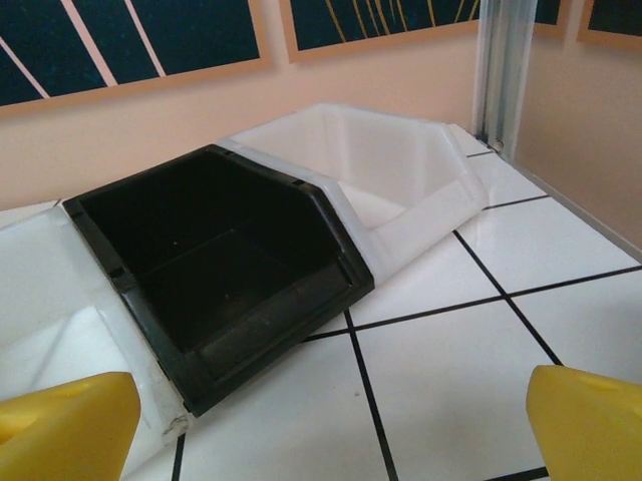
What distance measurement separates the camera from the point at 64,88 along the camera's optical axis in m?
0.423

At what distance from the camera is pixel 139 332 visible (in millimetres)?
179

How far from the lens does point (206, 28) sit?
41.2 centimetres

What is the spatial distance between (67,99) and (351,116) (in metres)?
0.316

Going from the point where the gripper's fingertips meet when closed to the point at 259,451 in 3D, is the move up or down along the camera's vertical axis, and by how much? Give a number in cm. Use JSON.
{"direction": "down", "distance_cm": 6.6}

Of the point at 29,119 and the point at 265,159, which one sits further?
the point at 29,119

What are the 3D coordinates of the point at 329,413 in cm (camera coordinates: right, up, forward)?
(0.5, -8.6, 20.2)

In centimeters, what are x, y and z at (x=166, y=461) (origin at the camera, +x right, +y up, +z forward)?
(-7.6, -10.7, 19.3)

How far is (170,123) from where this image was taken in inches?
18.01

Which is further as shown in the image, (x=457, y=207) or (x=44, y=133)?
(x=44, y=133)

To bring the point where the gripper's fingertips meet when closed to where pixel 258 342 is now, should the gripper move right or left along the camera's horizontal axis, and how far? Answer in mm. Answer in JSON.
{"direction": "left", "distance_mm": 33}

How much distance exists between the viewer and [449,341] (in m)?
0.228

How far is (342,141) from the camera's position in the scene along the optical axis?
378 millimetres

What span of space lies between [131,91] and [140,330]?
13.92 inches

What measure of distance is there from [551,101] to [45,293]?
0.490 meters

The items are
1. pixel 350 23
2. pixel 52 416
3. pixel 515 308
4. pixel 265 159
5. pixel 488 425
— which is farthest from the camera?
pixel 350 23

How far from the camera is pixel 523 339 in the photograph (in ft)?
0.726

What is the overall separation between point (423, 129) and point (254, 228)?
0.154m

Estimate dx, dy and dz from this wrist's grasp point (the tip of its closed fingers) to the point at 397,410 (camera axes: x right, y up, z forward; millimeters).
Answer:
(37, -49, 105)

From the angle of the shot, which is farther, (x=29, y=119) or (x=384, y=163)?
(x=29, y=119)

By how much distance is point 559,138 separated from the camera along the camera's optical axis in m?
0.408

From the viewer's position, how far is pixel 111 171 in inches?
18.77

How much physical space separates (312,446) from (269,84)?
0.387 m

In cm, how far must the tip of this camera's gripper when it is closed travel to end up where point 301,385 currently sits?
13.3

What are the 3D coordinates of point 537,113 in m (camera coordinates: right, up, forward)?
(0.241, 0.146, 0.437)

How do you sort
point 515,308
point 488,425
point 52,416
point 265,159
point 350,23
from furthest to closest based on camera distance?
point 350,23 > point 265,159 > point 515,308 > point 488,425 > point 52,416

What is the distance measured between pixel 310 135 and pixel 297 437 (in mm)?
270
